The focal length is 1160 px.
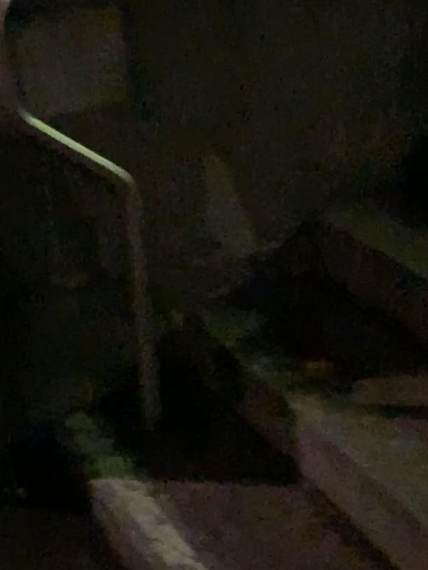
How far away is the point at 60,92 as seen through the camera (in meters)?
2.15

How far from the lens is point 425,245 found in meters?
2.25

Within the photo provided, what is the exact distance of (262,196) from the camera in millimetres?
2442

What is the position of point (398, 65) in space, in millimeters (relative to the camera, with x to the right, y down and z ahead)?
(395, -470, 2489)

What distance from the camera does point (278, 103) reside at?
7.74 ft

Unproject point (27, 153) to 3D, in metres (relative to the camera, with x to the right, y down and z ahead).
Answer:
(-0.35, -0.25, 2.15)

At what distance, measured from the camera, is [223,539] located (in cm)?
196

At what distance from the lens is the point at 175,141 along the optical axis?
2.29 m

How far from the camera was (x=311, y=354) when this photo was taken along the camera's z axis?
2.25 meters

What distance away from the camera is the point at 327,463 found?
6.42 feet

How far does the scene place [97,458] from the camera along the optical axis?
2229 millimetres
